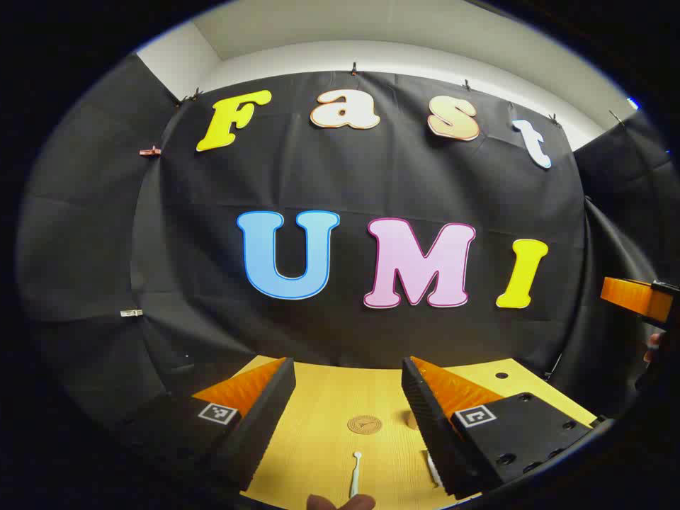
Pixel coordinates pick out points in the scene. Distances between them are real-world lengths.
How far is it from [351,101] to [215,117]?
1.938 feet

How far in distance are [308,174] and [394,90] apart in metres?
0.545

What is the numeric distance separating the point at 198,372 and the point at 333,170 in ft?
3.264

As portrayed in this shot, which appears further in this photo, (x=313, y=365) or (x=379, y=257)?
(x=313, y=365)

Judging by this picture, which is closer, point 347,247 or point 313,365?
point 347,247

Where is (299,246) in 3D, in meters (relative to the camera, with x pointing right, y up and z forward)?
(-0.126, 0.029, 0.691)

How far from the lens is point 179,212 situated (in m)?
0.696

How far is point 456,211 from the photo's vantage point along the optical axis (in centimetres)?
66.3

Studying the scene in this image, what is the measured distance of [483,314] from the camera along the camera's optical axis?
2.209 ft

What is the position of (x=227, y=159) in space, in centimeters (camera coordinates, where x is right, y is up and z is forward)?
(-42.0, 39.8, 69.5)

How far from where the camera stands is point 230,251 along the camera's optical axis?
70.1cm

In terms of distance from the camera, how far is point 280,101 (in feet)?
2.257

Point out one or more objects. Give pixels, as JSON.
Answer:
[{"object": "yellow wooden tabletop", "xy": [324, 439]}]

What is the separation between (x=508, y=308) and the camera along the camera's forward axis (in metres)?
0.663

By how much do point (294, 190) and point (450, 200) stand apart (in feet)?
1.670

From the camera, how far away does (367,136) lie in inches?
26.31

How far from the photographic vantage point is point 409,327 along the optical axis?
705mm
